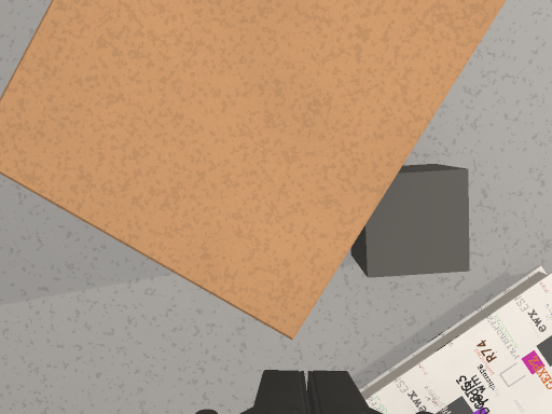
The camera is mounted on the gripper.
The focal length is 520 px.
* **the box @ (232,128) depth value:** 12.3 centimeters.
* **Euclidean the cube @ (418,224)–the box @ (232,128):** 9.3 centimeters.
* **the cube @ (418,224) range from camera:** 18.8 centimeters.
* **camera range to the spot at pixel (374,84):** 12.2 centimeters.
